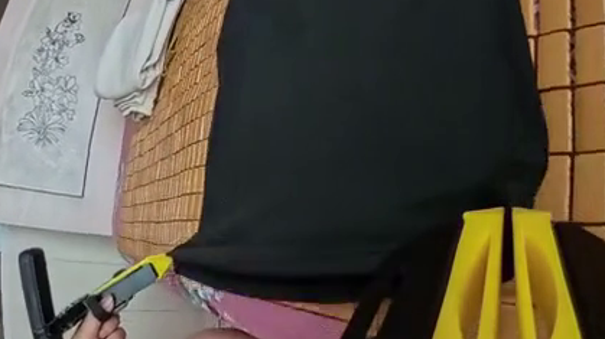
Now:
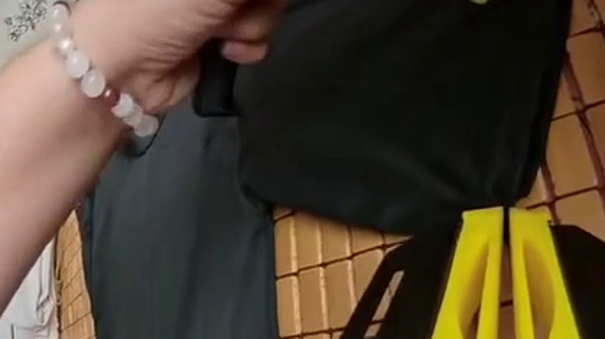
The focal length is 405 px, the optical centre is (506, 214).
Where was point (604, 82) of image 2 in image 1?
out of view
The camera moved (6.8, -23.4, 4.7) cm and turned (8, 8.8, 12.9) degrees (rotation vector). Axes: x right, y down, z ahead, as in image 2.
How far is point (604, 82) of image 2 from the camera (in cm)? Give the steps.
Match in image 1: out of view, so can't triangulate
Depth by eye ≈ 18.5 cm
